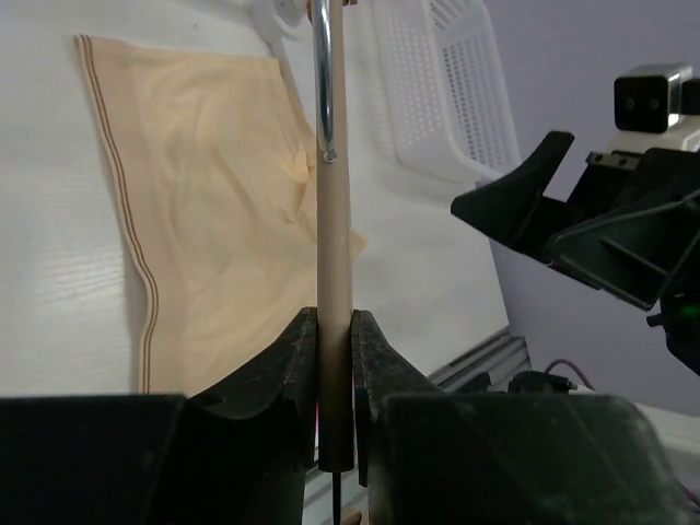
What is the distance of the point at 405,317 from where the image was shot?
567mm

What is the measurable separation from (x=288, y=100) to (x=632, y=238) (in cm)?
36.4

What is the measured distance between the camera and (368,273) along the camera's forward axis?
524 mm

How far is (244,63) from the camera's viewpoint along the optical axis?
0.432 metres

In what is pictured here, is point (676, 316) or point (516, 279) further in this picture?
point (516, 279)

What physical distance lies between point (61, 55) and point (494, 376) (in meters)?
0.711

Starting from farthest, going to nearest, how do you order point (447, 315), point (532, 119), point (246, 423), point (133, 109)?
1. point (532, 119)
2. point (447, 315)
3. point (133, 109)
4. point (246, 423)

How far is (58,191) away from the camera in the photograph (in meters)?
0.284

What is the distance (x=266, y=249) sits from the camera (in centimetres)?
40.5

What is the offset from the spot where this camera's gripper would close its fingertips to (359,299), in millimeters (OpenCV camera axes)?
(13, 19, 353)

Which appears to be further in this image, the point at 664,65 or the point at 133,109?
the point at 133,109

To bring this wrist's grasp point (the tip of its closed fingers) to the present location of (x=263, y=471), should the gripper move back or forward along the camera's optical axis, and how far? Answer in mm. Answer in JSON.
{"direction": "back", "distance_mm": 91}

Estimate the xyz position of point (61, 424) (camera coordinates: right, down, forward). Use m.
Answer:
(-0.023, 0.012, 0.033)

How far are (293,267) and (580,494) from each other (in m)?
0.406

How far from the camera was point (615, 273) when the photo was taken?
0.244m

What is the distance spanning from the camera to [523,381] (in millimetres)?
552

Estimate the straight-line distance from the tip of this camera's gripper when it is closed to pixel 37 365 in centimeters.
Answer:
22.0

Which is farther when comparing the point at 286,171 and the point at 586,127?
the point at 586,127

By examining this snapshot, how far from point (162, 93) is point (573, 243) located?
0.333 metres

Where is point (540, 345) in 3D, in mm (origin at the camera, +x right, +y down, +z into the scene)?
(368, 150, 835)

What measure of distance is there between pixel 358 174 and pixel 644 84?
322mm

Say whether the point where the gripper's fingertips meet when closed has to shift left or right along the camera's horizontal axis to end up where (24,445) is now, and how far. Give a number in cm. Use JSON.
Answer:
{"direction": "left", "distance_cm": 1.9}

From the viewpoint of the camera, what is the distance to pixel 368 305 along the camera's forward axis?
1.682 feet

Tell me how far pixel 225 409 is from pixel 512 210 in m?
0.307

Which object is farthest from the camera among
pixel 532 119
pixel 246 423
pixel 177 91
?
pixel 532 119

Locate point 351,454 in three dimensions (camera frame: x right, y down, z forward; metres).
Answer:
(0.000, 0.052, 0.119)

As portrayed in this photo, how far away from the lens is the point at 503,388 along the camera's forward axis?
0.751m
